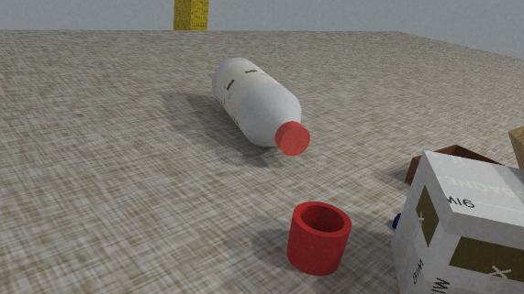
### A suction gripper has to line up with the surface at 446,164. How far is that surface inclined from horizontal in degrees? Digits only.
0

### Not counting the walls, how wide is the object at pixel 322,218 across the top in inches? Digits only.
1.1

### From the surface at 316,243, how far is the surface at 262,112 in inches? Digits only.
6.6

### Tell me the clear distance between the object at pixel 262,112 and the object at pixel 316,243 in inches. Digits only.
3.6

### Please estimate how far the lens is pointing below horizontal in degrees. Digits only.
25

